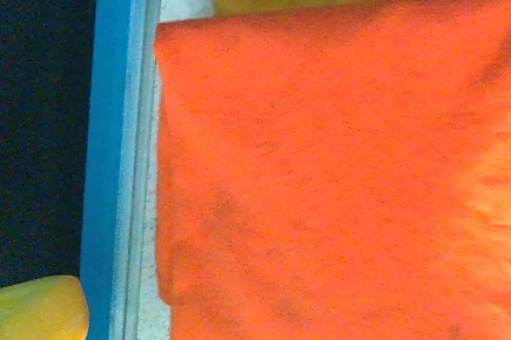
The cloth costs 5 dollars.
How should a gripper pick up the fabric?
Pinch it gently at an edge, taking all the layers together, and lift slowly so it keeps its shape.

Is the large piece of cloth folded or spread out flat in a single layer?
Folded

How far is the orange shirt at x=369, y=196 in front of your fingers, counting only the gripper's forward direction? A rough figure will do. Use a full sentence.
The fingertips would draw level with the orange shirt at x=369, y=196 after a forward move of 117 mm.

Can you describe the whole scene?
A bright orange piece of fabric fills most of the right side of the view, lying on a pale surface beside a blue and grey edge. The far left is very dark, and a rounded yellow tip pokes in at the bottom left corner.

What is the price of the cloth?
5 dollars

